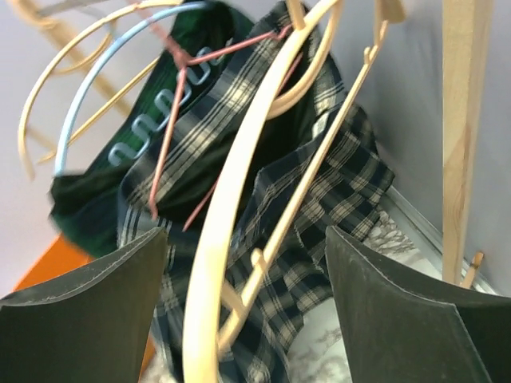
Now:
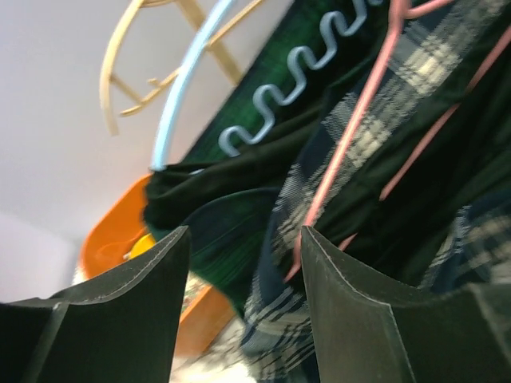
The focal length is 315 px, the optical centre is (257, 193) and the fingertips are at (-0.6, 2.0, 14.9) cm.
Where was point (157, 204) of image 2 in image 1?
[61, 199]
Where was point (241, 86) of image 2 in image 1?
[127, 122]
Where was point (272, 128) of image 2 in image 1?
[148, 145]
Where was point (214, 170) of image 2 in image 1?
[102, 172]
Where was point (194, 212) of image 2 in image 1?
[89, 202]
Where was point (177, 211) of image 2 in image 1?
[76, 202]
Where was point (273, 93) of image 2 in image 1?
[147, 122]
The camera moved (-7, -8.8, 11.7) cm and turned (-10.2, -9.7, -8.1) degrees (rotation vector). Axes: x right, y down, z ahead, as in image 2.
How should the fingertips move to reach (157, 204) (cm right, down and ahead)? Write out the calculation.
In image 1: (61, 199)
Lens distortion: small
With the camera's turn undone = (61, 199) rotated by (10.2, 9.7, 8.1) degrees = (130, 122)
Parallax in y = 122 - 204 = -82 px
Pixels from centre = 122 - 193 = -71 px
Depth = (focal length * move down - pixels from centre * move ahead) / parallax = (315 * (-8.8) - (-71) * 11.7) / (-82) = (-2772 - (-830.7)) / (-82) = -1941.3 / (-82) = 23.7 cm
Right of the camera = (x - centre x) * depth / focal length = (157 - 257) * 23.7 / 315 = -7.5 cm
Down from the camera = (y - centre y) * depth / focal length = (204 - 193) * 23.7 / 315 = 0.8 cm
From the fingertips = (right, down, depth) - fingertips = (-7.5, 0.8, 23.7) - (-0.6, 2.0, 14.9) = (-6.9, -1.2, 8.8) cm
Between the fingers? no
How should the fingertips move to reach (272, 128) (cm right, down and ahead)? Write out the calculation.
In image 1: (148, 145)
Lens distortion: small
With the camera's turn undone = (148, 145) rotated by (10.2, 9.7, 8.1) degrees = (213, 77)
Parallax in x = 213 - 272 = -59 px
Pixels from centre = 213 - 257 = -44 px
Depth = (focal length * move right - pixels from centre * move ahead) / parallax = (315 * (-7) - (-44) * 11.7) / (-59) = (-2205 - (-514.8)) / (-59) = -1690.2 / (-59) = 28.6 cm
Right of the camera = (x - centre x) * depth / focal length = (272 - 257) * 28.6 / 315 = 1.4 cm
Down from the camera = (y - centre y) * depth / focal length = (128 - 193) * 28.6 / 315 = -5.9 cm
From the fingertips = (right, down, depth) - fingertips = (1.4, -5.9, 28.6) - (-0.6, 2.0, 14.9) = (2.0, -7.9, 13.7) cm
Between the fingers? no
